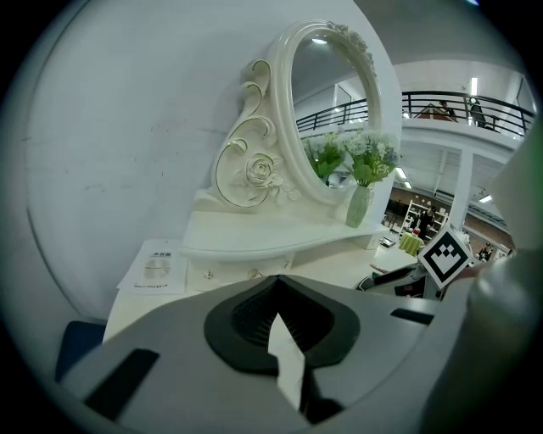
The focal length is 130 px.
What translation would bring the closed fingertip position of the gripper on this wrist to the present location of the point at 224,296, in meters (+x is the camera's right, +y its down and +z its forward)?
(-0.039, -0.001, -0.038)

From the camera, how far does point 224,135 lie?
232 mm

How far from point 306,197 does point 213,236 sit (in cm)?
25.4

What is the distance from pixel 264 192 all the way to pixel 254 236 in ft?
0.381

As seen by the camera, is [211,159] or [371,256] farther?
[371,256]

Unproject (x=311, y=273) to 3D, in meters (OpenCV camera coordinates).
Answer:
(0.089, 0.130, 0.266)

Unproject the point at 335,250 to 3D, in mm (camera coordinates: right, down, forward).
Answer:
(209, 115, 390)

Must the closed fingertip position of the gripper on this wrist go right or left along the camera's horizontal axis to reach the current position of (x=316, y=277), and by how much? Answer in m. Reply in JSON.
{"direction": "right", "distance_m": 0.089}

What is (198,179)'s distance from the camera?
0.240 meters

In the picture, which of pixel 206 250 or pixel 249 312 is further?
pixel 206 250

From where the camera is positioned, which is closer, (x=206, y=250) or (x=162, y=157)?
(x=206, y=250)

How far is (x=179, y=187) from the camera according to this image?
228 mm

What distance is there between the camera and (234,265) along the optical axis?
6.46 inches

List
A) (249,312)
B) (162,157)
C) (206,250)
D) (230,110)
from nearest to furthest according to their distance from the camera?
(249,312)
(206,250)
(162,157)
(230,110)

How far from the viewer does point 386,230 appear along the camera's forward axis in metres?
0.451

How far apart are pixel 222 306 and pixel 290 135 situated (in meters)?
0.293

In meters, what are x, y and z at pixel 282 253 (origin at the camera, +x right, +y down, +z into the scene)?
(0.014, 0.054, 0.175)

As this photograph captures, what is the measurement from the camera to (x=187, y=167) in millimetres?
224

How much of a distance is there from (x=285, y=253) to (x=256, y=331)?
11.5cm

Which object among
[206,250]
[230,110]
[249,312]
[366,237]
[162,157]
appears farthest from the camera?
[366,237]

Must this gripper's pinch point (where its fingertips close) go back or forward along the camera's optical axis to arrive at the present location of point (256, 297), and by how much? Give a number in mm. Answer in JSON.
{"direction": "back", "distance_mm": 35}

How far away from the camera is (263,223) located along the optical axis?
0.252 meters

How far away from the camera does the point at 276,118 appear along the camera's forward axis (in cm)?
21.9

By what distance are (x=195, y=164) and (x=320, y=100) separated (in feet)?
18.640

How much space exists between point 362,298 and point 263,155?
0.258 m

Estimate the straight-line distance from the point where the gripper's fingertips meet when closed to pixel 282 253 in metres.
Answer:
0.067

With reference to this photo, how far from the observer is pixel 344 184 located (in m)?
0.409
